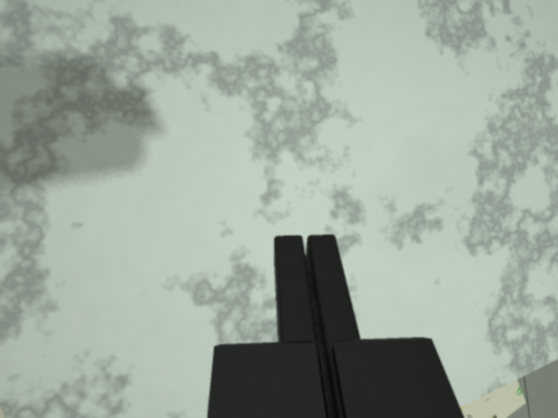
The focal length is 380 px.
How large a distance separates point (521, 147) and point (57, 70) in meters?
0.221

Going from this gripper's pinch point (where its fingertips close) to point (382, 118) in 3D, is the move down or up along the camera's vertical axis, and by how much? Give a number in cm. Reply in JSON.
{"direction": "up", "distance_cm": 5.2}

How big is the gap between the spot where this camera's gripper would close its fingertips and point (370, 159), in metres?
0.098

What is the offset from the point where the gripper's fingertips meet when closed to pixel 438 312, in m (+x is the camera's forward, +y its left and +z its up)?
(0.093, -0.071, -0.041)

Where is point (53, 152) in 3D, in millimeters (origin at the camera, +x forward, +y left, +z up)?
(142, 84, 21)

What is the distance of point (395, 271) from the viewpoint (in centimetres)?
17.9

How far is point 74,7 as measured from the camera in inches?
5.72

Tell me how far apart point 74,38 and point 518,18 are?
21.7 cm

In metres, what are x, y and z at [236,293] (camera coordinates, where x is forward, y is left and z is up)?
(0.159, 0.018, -0.035)

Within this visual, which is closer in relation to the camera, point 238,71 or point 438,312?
point 238,71

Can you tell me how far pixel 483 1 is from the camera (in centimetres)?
19.8

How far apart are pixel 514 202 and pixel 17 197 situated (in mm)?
227

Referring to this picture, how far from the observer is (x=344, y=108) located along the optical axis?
175mm

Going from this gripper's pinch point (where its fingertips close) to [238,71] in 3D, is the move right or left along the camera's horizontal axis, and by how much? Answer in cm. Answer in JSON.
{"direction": "left", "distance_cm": 2.3}

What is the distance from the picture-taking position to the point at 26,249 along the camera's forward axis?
5.46 inches

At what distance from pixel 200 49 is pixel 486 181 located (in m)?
0.153

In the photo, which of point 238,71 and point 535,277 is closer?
point 238,71

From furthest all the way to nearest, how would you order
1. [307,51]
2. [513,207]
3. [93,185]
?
[513,207] > [307,51] > [93,185]

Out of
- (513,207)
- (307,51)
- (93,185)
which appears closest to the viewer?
(93,185)

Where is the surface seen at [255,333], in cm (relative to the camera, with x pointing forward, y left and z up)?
(16.0, 1.0, -5.2)

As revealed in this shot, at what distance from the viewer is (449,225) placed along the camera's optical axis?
0.188 m

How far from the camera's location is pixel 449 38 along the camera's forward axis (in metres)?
0.191

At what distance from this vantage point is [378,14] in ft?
0.593

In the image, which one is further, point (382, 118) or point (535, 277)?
point (535, 277)

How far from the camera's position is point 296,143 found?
16.8cm

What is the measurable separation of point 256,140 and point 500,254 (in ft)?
0.455

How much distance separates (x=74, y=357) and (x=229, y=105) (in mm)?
115
